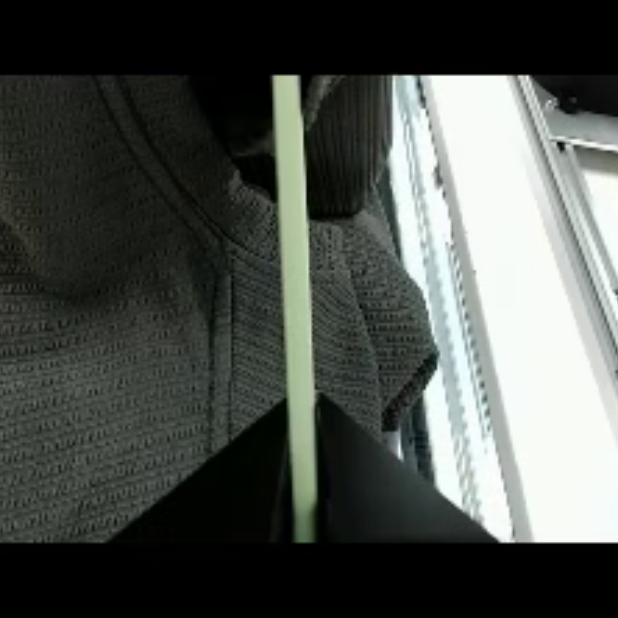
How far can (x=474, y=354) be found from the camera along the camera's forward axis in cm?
35.2

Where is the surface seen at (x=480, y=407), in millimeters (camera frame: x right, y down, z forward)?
(85, 49, 333)

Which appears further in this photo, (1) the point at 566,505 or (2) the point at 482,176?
(2) the point at 482,176

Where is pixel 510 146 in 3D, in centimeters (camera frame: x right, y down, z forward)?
(13.9, -11.3, 46.8)

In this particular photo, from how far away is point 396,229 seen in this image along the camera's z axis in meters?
0.395

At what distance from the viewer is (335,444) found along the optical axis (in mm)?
86

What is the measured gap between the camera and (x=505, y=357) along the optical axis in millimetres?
354

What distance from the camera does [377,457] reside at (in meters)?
0.083

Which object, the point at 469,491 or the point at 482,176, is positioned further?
the point at 482,176

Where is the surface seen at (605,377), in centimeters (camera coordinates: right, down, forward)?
(15.7, 3.6, 36.0)

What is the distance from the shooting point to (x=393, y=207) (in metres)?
0.406

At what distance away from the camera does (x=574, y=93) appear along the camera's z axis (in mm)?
490

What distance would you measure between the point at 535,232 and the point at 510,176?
1.95 inches

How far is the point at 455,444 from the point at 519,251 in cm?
14.3

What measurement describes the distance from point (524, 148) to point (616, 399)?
0.196 metres

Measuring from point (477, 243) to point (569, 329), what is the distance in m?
0.072

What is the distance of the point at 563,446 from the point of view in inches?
12.89

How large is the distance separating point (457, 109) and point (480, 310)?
0.589 ft

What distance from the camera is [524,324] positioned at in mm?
371
